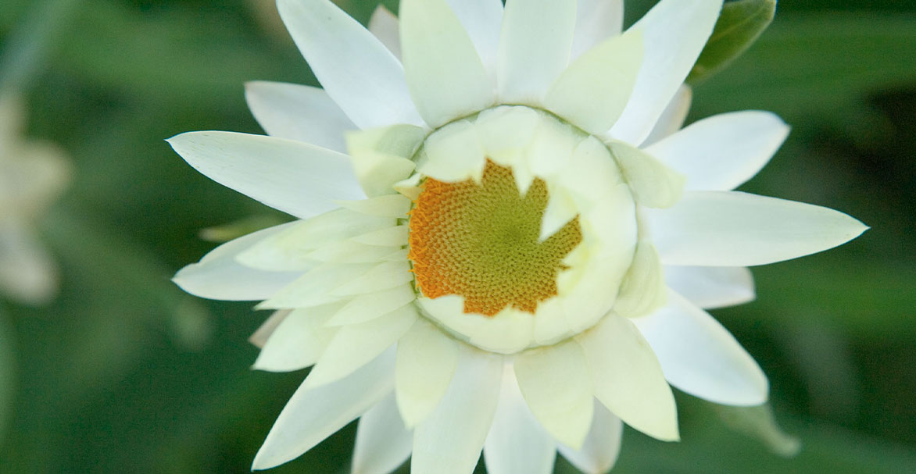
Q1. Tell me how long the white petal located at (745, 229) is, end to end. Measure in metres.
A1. Looks like 0.018 metres.

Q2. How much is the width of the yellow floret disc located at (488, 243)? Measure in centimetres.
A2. Looks like 1.4 centimetres.

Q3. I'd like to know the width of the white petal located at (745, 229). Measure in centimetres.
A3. Best guess: 0.6 centimetres.

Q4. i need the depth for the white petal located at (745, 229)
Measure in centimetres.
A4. Roughly 10.5 centimetres.

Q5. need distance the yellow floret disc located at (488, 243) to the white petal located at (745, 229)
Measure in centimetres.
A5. Roughly 2.2 centimetres in a straight line.

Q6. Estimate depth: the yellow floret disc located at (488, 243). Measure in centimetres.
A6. 11.1 centimetres.

